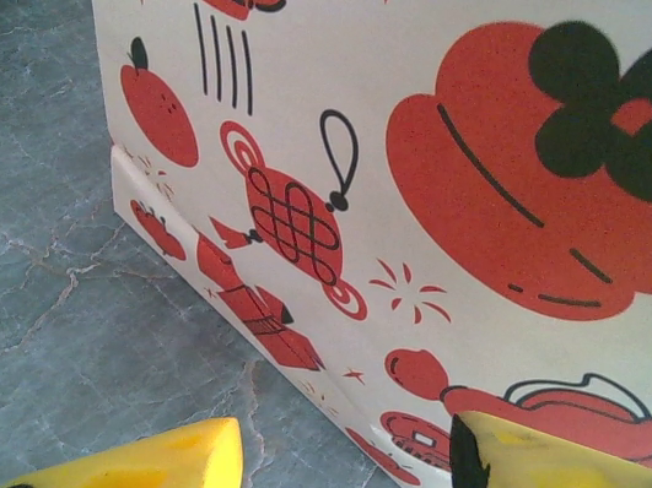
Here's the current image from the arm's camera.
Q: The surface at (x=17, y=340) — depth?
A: Looks like 20.7 cm.
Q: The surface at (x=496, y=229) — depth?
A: Looks like 10.0 cm.
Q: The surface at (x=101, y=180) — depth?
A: Looks like 25.2 cm.
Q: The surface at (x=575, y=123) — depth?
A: Looks like 8.0 cm.
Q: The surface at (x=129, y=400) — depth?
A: Looks like 21.2 cm.
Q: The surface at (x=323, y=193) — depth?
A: Looks like 12.6 cm.
